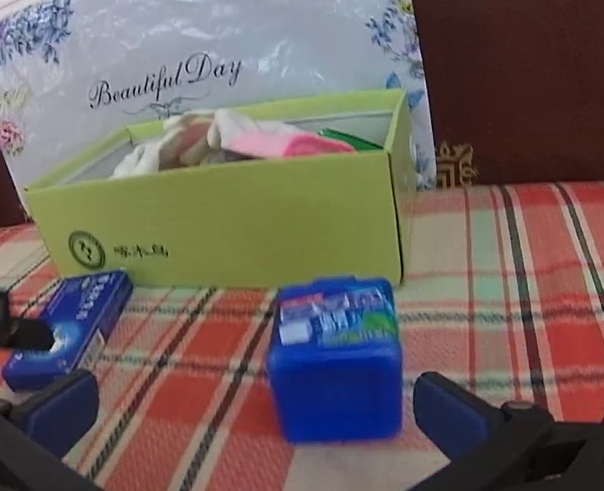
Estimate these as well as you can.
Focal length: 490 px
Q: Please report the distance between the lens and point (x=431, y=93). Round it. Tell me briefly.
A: The z-distance from the camera to point (x=431, y=93) is 40 cm.
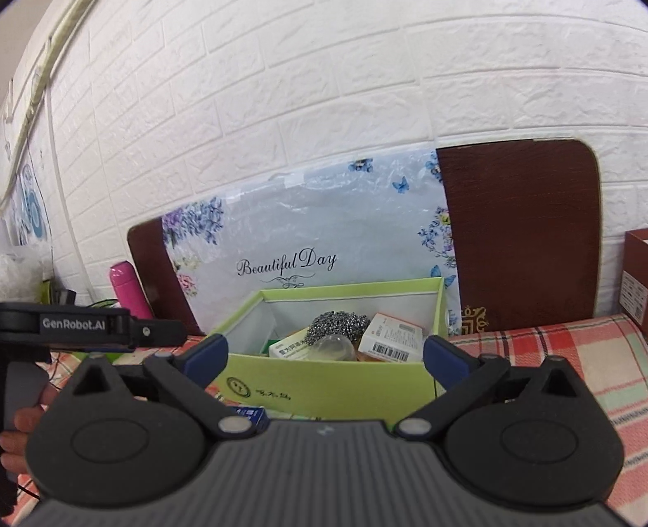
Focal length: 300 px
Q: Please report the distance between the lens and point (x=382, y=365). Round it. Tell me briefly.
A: The z-distance from the camera to point (x=382, y=365) is 24 cm.
